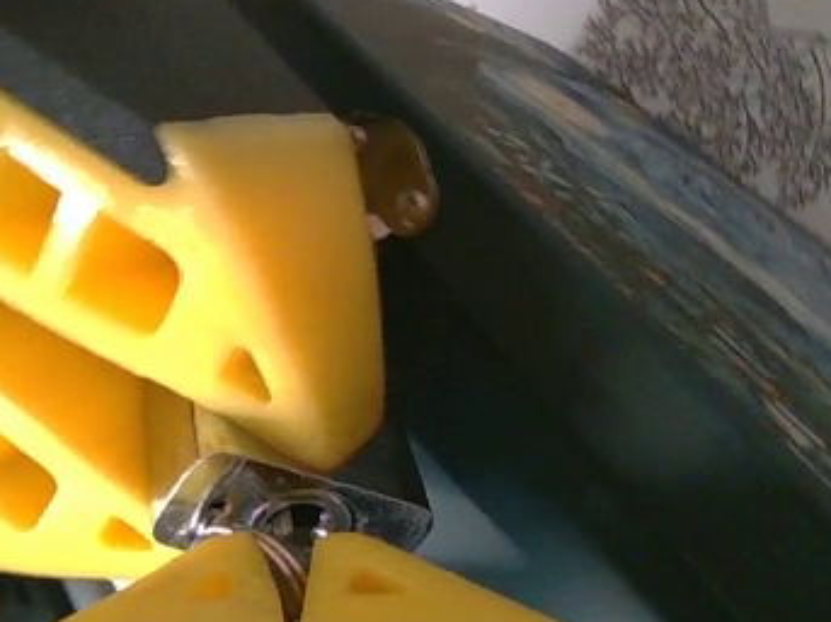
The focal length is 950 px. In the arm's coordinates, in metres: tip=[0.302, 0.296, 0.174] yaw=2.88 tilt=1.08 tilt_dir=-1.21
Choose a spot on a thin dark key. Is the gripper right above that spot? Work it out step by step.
Thin dark key: at (279, 548)
Going straight down, the gripper lands at: (469, 578)
Error right in the image ≈ 0.005 m (measured parallel to the ground, though from here the point appears left of the landing spot)
Error up in the image ≈ 0.003 m
Image right, in the arm's axes = (cos(yaw), sin(yaw)) = (cos(2.88), sin(2.88)) = (-0.966, 0.259)
Image up, in the arm's axes = (-sin(yaw), cos(yaw)) = (-0.259, -0.966)
Move = error right · image right + error up · image up = 0.005 · (-0.966, 0.259) + 0.003 · (-0.259, -0.966) = (-0.006, -0.002) m
Target = tip + move = (0.302, 0.296) + (-0.006, -0.002) = (0.296, 0.294) m
Distance to move = √((-0.006)² + (-0.002)²) = 0.006 m
Lined up (within 0.02 m)? 0.006 < 0.02, so yes
